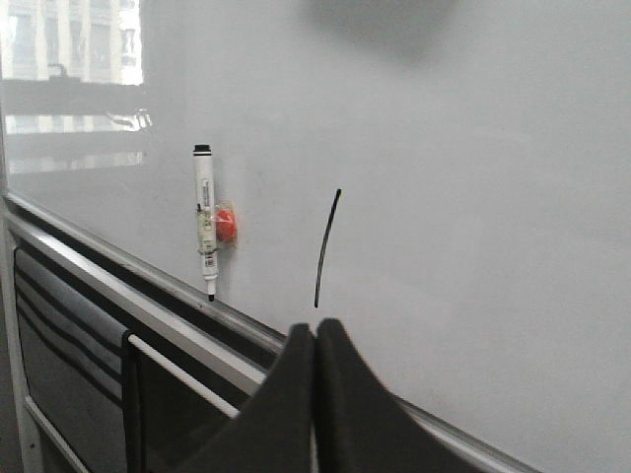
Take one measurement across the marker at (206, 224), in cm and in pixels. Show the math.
Actual size: about 13.9 cm
Edge pixels: (202, 144), (211, 300)
Size in pixels = sqrt((211 - 202)^2 + (300 - 144)^2) = 156 px
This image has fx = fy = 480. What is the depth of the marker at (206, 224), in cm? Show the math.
Distance from the camera = focal length * actual size / size in pixels = 480 * 13.9 / 156 = 42.8 cm
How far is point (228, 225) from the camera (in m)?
0.416
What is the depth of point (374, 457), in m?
0.063
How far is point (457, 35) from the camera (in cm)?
26.1
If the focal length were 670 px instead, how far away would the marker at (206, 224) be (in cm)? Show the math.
Distance from the camera = focal length * actual size / size in pixels = 670 * 13.9 / 156 = 59.7 cm
